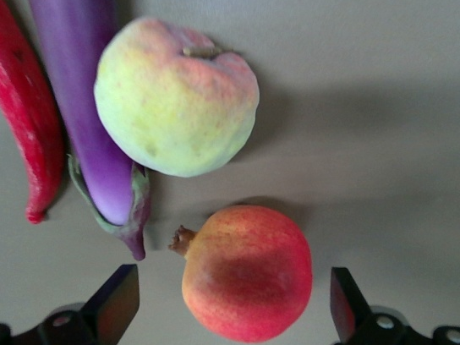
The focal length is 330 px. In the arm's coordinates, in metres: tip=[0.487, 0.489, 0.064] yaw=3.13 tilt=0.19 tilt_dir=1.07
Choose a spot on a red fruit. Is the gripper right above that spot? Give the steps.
Red fruit: pixel (247, 272)
Going straight down, the gripper lands at: (237, 274)
Gap right in the image ≈ 0.005 m
Gap up in the image ≈ 0.001 m
Image right, in the arm's axes = (cos(yaw), sin(yaw)) = (cos(3.13), sin(3.13)) = (-1.000, 0.012)
Image up, in the arm's axes = (-sin(yaw), cos(yaw)) = (-0.012, -1.000)
Move = gap right · image right + gap up · image up = 0.005 · (-1.000, 0.012) + 0.001 · (-0.012, -1.000) = (-0.005, -0.001) m
Goal = tip + move = (0.487, 0.489) + (-0.005, -0.001) = (0.482, 0.488) m
Length of the move = √((-0.005)² + (-0.001)²) = 0.005 m
Lined up (within 0.02 m)? 0.005 < 0.02, so yes
